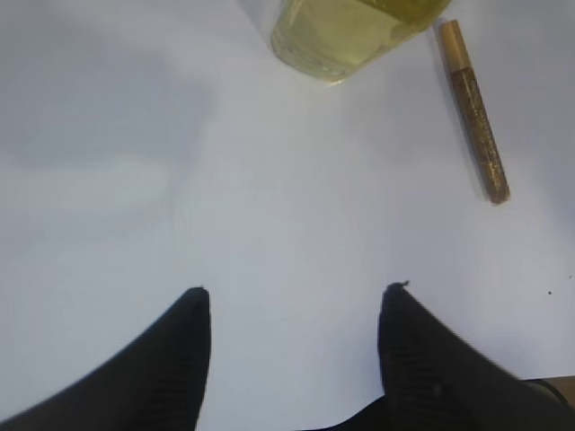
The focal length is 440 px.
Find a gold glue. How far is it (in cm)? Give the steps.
Pixel: (475, 111)
Opposite edges: (445, 22), (501, 203)
Size in the image = sqrt((501 - 445)**2 + (203 - 22)**2) = 189 px
Real size ~ 13.0 cm
Distance from the camera = focal length * real size / size in the image = 440 * 13.0 / 189 = 30.3 cm
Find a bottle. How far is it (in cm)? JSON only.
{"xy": [346, 30], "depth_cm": 19.3}
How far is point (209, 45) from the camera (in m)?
0.274
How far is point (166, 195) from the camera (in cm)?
27.7
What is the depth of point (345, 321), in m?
0.307
